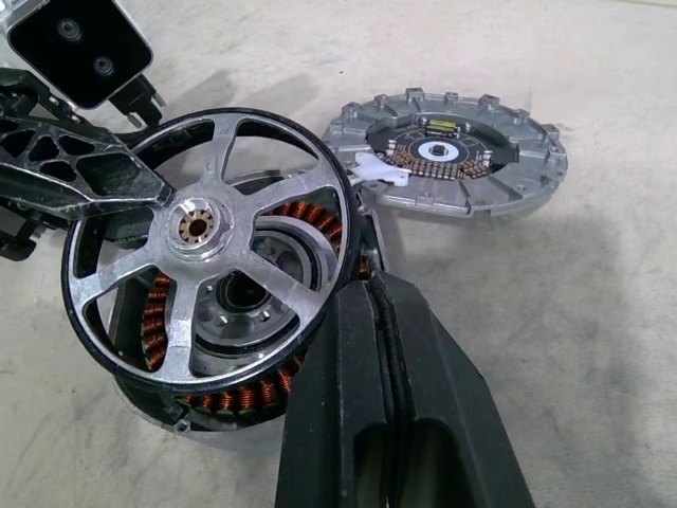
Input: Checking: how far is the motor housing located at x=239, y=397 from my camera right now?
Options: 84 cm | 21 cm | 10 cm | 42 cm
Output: 10 cm
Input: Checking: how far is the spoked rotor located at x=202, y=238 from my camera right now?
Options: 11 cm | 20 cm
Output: 11 cm
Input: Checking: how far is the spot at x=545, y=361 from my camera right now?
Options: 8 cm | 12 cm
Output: 12 cm
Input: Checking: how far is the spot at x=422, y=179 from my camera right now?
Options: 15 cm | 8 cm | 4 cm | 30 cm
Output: 15 cm
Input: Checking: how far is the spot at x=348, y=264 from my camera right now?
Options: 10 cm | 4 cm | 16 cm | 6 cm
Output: 10 cm
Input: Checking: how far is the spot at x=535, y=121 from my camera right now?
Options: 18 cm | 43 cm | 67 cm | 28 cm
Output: 18 cm
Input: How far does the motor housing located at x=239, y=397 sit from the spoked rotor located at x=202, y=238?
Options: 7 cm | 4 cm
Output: 4 cm
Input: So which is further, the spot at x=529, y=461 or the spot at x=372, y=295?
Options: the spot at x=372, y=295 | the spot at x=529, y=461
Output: the spot at x=529, y=461
